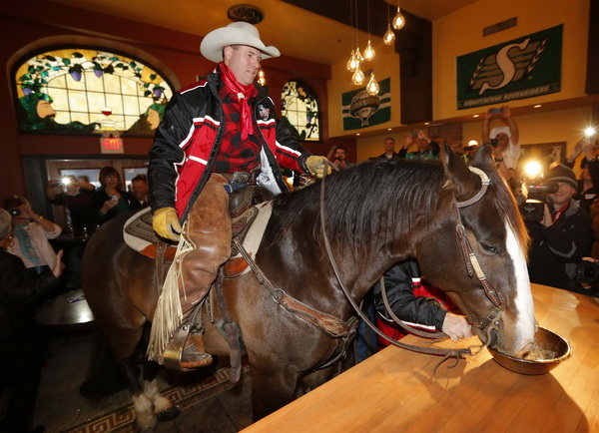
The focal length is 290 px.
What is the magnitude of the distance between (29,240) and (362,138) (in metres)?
11.9

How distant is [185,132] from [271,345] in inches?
50.9

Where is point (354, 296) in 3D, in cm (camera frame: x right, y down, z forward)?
(27, 40, 143)

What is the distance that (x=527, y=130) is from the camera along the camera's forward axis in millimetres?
8602

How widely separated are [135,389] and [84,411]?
0.62m

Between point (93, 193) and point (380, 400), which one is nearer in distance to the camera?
point (380, 400)

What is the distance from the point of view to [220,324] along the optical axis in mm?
1541

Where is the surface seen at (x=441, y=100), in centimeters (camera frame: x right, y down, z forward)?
(447, -366, 911)

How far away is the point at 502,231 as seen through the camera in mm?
1070

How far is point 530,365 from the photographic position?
3.76ft

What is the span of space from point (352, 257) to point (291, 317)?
422 millimetres

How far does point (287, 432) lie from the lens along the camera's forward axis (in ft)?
3.20

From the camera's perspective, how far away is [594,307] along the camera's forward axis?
1821 mm

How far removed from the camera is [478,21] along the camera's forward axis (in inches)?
319

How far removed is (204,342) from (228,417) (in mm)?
1279

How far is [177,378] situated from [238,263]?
2.31m

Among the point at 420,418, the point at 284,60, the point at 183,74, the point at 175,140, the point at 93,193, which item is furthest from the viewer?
the point at 284,60

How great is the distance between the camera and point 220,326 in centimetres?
154

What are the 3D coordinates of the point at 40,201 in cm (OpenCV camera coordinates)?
(-636, -38, 712)

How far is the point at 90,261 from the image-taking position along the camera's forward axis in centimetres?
230

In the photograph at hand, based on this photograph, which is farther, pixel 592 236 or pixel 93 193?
pixel 93 193

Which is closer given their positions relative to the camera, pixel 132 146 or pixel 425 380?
pixel 425 380

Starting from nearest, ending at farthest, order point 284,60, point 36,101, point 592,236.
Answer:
point 592,236
point 36,101
point 284,60
